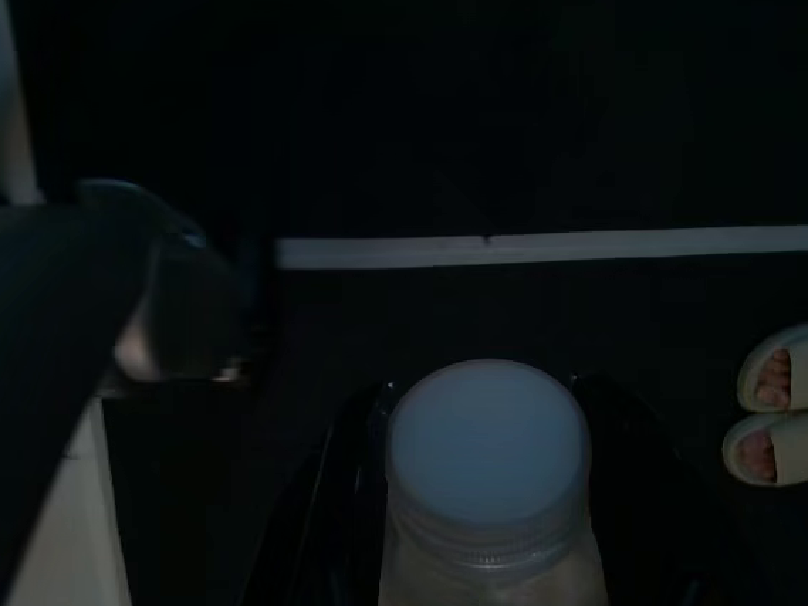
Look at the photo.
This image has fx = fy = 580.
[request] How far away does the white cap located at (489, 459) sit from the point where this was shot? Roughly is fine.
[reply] I'd estimate 8 cm.
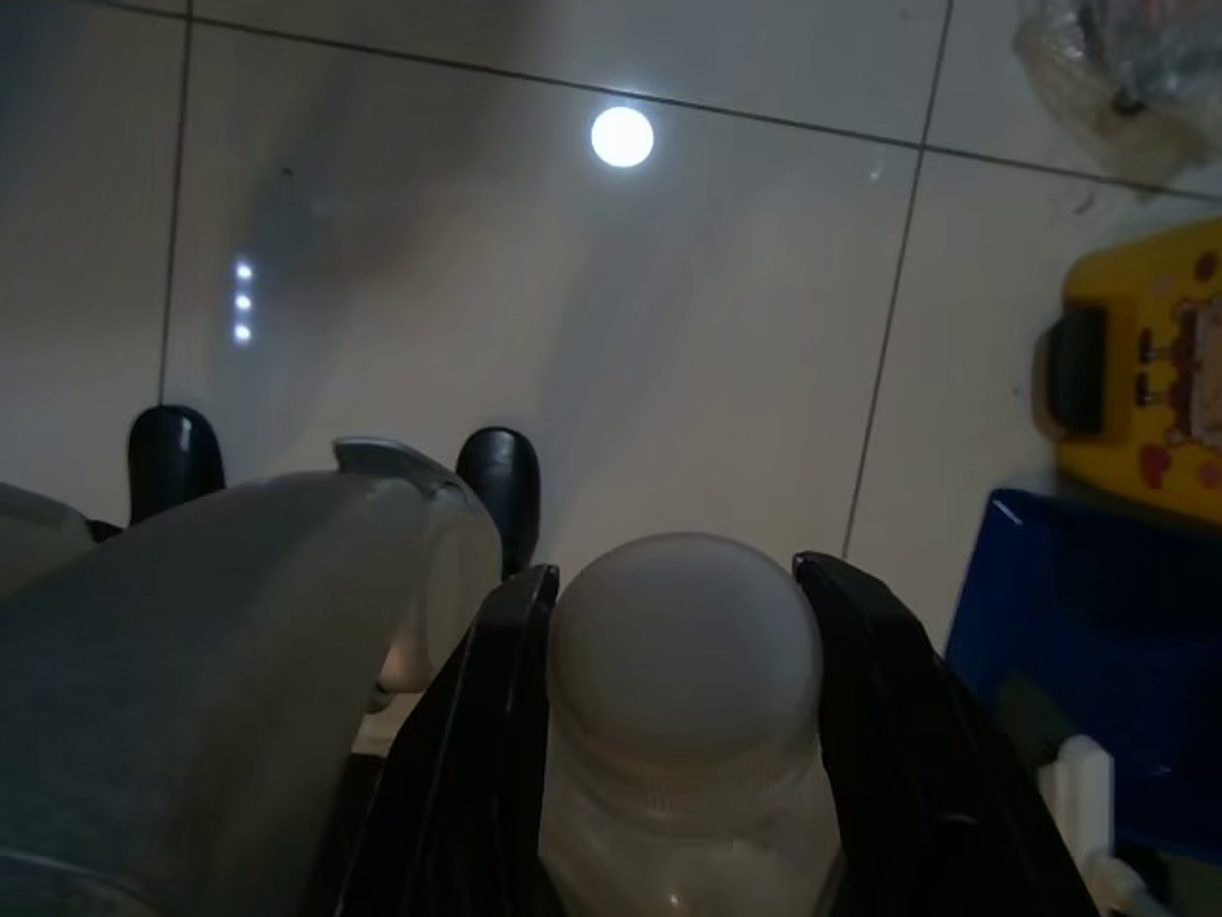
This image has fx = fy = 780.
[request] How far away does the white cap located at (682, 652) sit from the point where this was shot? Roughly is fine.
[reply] I'd estimate 9 cm.
